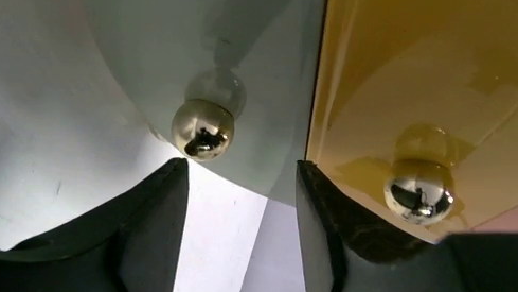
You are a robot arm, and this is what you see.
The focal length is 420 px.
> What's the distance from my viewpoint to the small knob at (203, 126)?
Close to 15 centimeters.
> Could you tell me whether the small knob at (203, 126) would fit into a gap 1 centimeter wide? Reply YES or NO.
NO.
